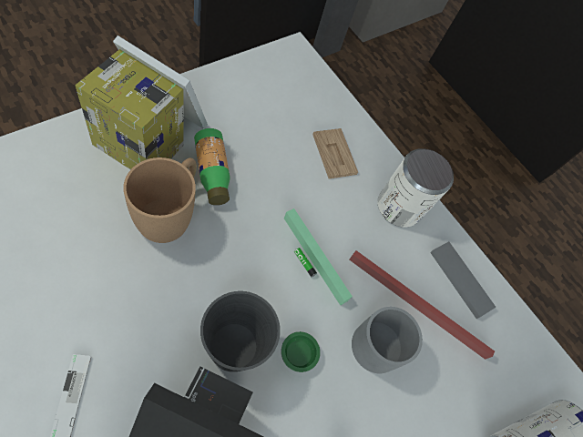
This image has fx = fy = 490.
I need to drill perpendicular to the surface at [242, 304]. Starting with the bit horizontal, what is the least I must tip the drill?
9 deg
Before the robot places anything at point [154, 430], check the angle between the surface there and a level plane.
52 deg
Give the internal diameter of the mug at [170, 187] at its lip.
7.9 centimeters
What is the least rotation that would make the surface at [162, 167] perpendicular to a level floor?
1 deg
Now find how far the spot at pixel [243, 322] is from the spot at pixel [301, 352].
8.5 centimeters
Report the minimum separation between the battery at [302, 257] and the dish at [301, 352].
8.2 centimeters
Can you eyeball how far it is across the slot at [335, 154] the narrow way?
1.8 centimeters
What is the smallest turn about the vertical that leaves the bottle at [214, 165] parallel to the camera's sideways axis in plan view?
78 deg
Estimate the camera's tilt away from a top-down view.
29 deg
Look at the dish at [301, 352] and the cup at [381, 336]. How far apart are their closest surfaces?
4.7 centimeters
